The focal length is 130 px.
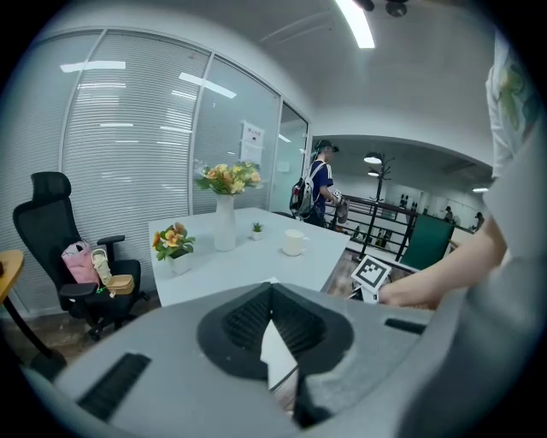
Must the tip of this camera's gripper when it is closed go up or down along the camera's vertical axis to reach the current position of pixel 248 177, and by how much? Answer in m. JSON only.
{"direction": "up", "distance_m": 0.213}

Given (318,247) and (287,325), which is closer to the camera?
(287,325)

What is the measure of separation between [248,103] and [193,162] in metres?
0.936

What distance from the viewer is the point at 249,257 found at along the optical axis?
1.611 feet

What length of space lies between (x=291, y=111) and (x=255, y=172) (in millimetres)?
2065

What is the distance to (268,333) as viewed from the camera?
214 millimetres

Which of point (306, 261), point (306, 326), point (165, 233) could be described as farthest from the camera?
point (306, 261)

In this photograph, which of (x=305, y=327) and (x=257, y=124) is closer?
(x=305, y=327)

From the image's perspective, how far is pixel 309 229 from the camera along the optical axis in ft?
2.906

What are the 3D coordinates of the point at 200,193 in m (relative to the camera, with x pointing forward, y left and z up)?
(1.110, 0.678, 0.237)

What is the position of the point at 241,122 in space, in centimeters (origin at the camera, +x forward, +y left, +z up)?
(118.7, 33.6, 104.1)

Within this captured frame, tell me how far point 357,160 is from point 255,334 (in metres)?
4.317

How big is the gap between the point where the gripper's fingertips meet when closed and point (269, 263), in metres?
0.379

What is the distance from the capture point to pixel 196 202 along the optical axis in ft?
3.610

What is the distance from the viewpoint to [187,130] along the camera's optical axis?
84.8cm

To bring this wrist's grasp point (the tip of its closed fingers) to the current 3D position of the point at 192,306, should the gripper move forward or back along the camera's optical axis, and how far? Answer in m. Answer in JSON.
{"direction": "back", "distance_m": 0.051}

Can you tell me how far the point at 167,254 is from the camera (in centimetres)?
29.2

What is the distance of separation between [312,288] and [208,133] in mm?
1379

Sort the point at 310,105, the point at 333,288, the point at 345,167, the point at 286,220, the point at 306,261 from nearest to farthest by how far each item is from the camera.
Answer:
the point at 306,261, the point at 286,220, the point at 333,288, the point at 310,105, the point at 345,167

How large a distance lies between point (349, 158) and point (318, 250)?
12.736 ft

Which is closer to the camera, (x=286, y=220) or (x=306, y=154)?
(x=286, y=220)

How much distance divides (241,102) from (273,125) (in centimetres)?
55.5

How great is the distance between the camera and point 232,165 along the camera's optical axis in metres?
1.269

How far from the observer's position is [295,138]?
2.016m

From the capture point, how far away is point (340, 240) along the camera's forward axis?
735 millimetres

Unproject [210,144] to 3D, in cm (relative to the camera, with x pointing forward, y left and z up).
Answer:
(103.8, 57.7, 69.8)

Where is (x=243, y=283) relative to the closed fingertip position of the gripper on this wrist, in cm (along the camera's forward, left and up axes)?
(24.4, 9.5, -13.9)
